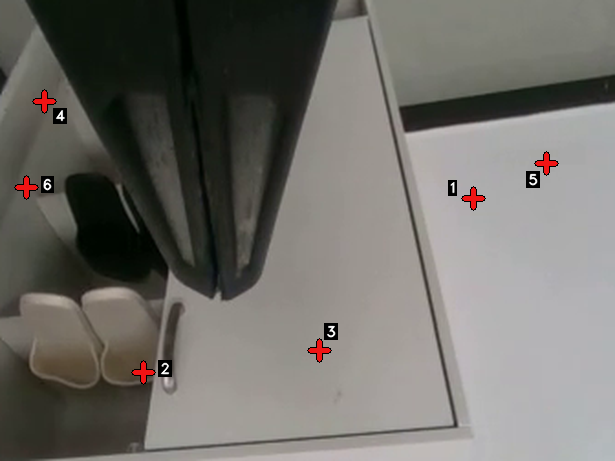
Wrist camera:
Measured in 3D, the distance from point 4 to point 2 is 0.529 meters.
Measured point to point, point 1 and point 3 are 0.612 meters apart.
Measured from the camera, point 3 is 0.581 meters away.
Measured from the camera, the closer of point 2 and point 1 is point 2.
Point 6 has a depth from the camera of 0.921 meters.
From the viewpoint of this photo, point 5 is 1.124 meters away.
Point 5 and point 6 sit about 0.907 meters from each other.
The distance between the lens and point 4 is 1.014 meters.
